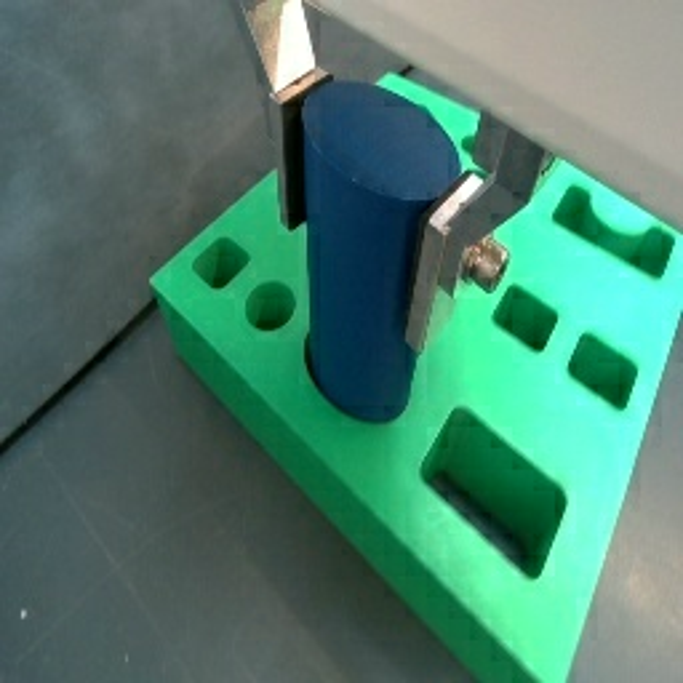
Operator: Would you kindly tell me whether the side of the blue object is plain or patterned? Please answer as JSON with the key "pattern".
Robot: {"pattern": "plain"}
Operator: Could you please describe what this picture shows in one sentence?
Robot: A metal gripper is holding a dark blue oval cylinder upright at a matching hole in a green block with several differently shaped holes, which rests on a dark grey surface.
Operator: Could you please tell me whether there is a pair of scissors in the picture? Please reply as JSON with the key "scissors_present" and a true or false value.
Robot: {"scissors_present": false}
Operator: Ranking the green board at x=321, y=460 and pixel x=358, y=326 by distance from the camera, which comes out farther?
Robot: the green board at x=321, y=460
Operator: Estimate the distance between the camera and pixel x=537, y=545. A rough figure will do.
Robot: approx. 189 mm
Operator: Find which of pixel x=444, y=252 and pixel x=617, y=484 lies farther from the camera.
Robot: pixel x=617, y=484
